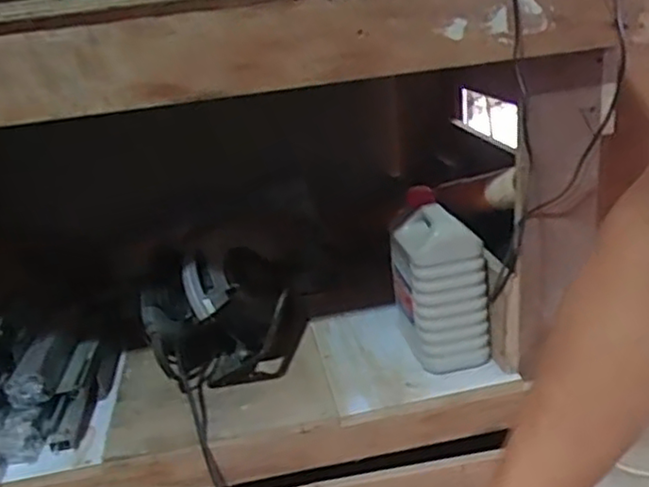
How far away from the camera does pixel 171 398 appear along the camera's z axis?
1.04 metres

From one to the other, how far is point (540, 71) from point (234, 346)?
601mm

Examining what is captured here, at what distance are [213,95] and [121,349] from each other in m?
0.59

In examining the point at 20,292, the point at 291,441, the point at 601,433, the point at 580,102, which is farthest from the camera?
the point at 20,292

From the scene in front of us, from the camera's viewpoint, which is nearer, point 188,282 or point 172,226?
point 188,282

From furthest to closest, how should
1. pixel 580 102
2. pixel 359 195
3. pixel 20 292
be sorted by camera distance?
1. pixel 359 195
2. pixel 20 292
3. pixel 580 102

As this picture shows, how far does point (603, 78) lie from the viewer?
855 millimetres

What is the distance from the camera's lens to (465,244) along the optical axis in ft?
3.10

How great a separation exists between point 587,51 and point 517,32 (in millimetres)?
107

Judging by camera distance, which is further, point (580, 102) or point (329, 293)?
point (329, 293)

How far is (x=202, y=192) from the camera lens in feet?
4.14

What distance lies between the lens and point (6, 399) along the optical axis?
966 millimetres

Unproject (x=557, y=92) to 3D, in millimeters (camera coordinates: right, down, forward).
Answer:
(292, -189, 847)

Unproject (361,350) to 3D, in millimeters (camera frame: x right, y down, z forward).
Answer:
(62, 177, 1117)

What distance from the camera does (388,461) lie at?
1002mm

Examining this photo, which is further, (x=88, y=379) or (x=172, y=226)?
(x=172, y=226)

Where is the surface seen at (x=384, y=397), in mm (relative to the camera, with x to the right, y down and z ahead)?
(87, 224, 980)

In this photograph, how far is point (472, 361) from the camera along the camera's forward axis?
101.0 cm

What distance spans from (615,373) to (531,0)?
0.52 m

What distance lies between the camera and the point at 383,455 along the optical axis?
992mm

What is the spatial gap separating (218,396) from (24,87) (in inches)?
21.14

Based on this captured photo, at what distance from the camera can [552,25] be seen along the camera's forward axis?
0.78m

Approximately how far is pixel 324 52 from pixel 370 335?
0.56m
